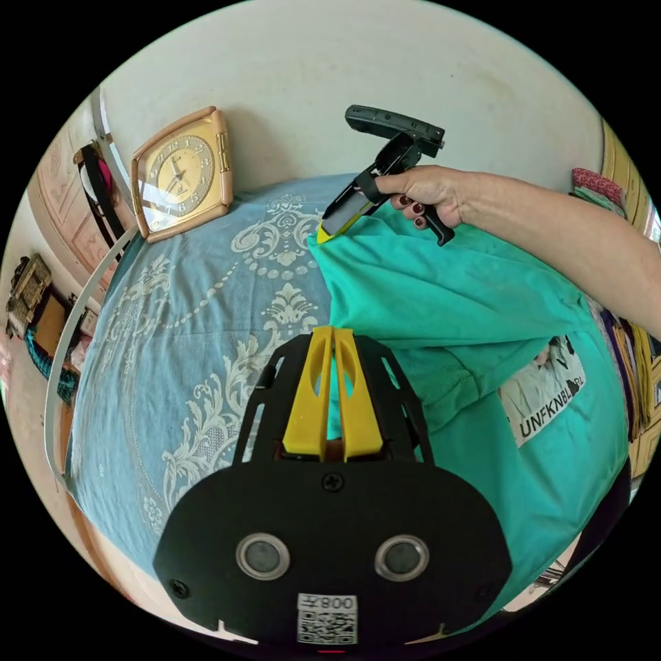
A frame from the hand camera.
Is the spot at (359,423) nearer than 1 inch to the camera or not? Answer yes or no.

No.

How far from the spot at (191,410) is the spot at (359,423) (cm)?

27.2 centimetres.

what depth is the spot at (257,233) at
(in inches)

16.3 inches.

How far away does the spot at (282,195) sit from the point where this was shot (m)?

0.519 metres.

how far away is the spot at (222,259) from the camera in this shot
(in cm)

37.7 centimetres.

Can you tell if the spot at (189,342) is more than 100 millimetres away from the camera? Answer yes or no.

Yes.

